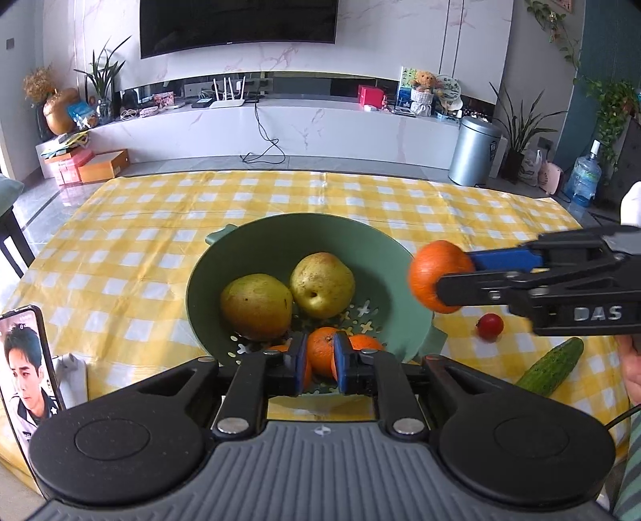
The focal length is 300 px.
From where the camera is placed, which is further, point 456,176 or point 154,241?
point 456,176

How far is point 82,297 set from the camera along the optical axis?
29.4cm

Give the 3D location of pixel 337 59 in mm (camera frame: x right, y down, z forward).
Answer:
(95, -1283, 1518)

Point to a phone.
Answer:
(26, 368)

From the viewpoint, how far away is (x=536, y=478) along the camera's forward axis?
34mm

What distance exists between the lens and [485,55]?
56.20 inches

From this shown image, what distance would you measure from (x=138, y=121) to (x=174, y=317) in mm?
1792

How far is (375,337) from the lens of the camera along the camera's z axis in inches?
11.64

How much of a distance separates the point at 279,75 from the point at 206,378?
6.502 feet

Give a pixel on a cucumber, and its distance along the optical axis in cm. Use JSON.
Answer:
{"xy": [551, 367], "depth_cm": 22.8}

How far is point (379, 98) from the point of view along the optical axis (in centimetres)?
160.8

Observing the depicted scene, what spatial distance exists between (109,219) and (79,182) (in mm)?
1670

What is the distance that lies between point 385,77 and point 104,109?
1899 mm

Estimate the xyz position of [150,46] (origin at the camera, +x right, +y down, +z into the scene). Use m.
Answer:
(-1.068, -1.382, 1.247)

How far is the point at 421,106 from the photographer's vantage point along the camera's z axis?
161.1cm

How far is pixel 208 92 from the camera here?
1.59 metres

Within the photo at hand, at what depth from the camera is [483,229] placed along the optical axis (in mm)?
479

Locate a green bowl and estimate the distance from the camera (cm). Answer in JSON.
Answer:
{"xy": [256, 249], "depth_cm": 29.7}

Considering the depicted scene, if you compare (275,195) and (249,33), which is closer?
(275,195)

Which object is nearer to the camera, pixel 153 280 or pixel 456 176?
pixel 153 280

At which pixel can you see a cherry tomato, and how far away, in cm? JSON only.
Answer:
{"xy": [489, 325], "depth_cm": 29.0}
